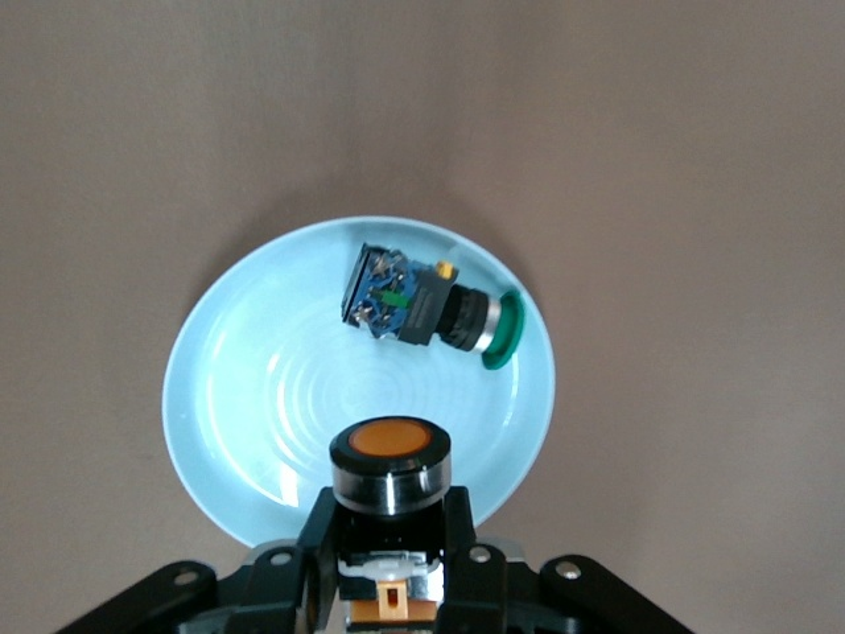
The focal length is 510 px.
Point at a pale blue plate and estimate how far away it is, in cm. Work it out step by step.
Pixel: (268, 375)
Edge pixels: (164, 395), (552, 356)
Size in pixels = √((552 − 164)² + (395 − 356)²) = 390 px
True size ≈ 17.9 cm
Depth = focal length × true size ÷ size in pixels = 510 × 17.9 ÷ 390 = 23.4 cm
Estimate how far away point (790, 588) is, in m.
0.384
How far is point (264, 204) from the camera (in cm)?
22.2
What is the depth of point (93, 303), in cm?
22.0
